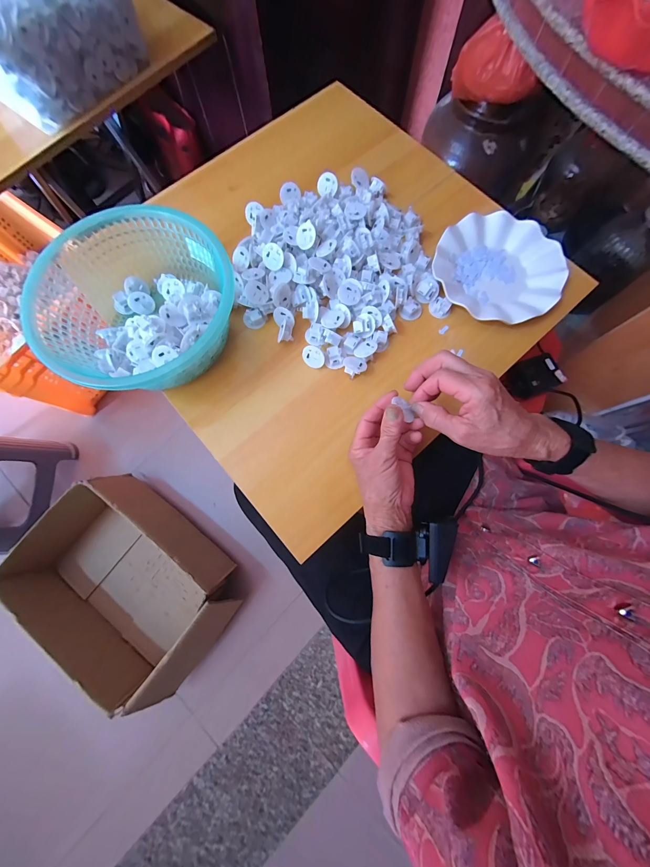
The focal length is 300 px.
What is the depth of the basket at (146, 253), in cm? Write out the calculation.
Edge pixels: (20, 297), (234, 297)
Actual size ≈ 28.0 cm
Size in pixels = 234 - 20 = 214 px
Distance = focal length × actual size / size in pixels = 300 × 28.0 / 214 = 39.3 cm
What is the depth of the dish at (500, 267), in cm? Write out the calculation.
Edge pixels: (432, 267), (569, 267)
Actual size ≈ 20.5 cm
Size in pixels = 569 - 432 = 137 px
Distance = focal length × actual size / size in pixels = 300 × 20.5 / 137 = 44.9 cm
